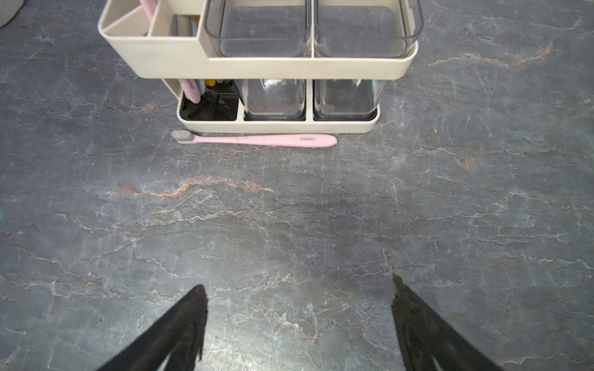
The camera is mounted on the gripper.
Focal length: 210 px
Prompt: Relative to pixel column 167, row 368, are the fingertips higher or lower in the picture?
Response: Higher

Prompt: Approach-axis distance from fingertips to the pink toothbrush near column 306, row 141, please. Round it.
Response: 7 in

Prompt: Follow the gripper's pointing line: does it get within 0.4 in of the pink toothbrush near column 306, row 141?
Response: No

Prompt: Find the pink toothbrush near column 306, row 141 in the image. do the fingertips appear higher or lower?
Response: Lower

